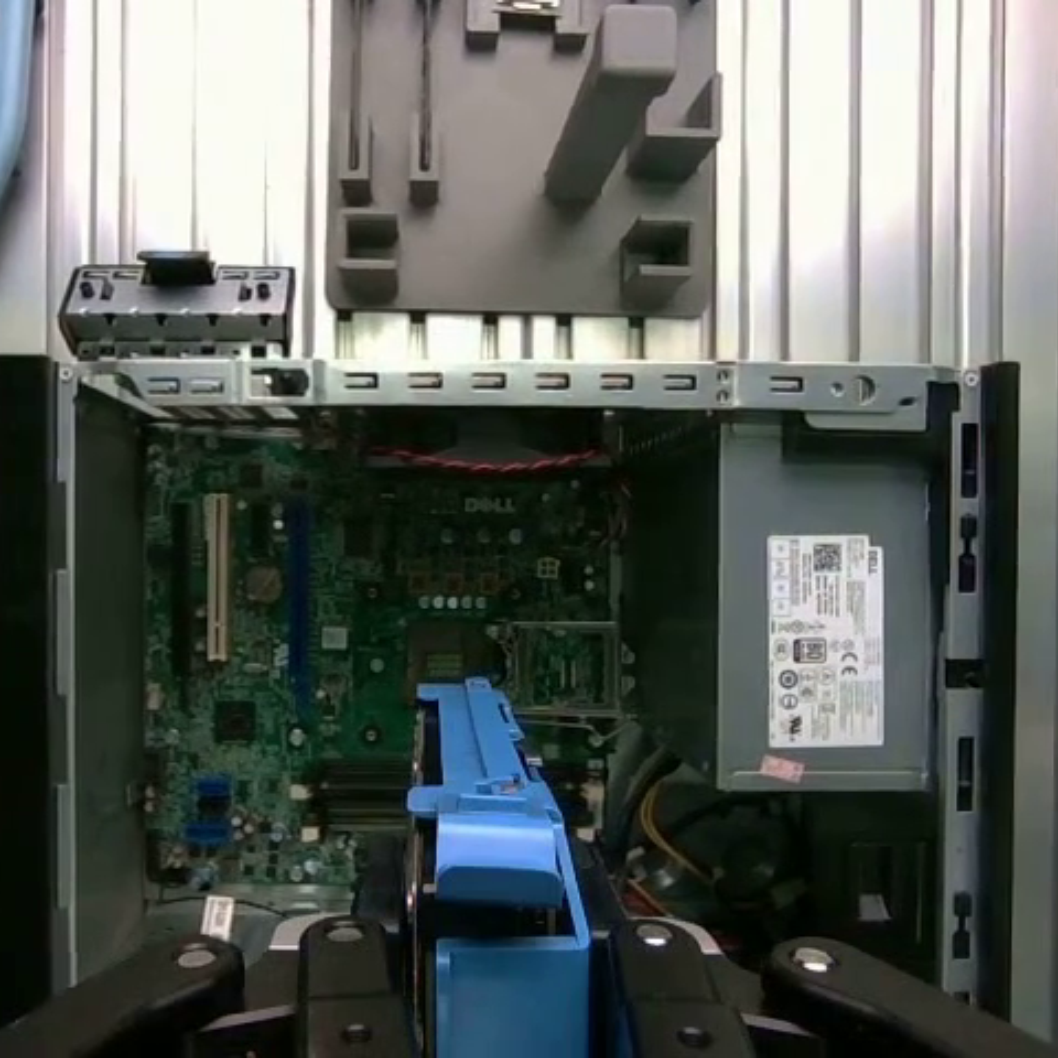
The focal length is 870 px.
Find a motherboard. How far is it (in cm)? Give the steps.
Location: (325, 583)
Edges: (146, 664), (622, 664)
Size in the image = 622 − 146 = 476 px
Actual size ≈ 24.5 cm
Distance from the camera = focal length × actual size / size in the image = 870 × 24.5 / 476 = 44.8 cm
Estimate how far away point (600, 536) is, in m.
0.454
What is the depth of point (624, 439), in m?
0.446
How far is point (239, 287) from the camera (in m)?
0.344
